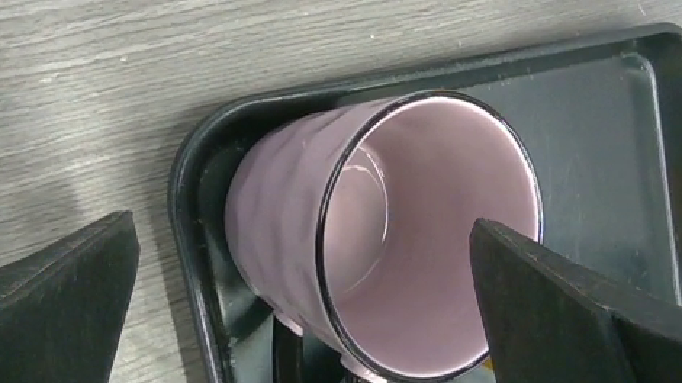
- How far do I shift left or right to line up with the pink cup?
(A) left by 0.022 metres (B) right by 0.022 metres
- (B)
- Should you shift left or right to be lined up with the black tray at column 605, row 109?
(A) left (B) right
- (B)
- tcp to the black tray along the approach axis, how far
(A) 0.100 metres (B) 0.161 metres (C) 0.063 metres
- (B)
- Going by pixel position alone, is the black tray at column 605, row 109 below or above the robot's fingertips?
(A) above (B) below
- (A)
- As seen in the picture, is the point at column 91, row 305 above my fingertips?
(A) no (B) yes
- (A)
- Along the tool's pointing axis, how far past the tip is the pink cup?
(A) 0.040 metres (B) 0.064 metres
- (B)
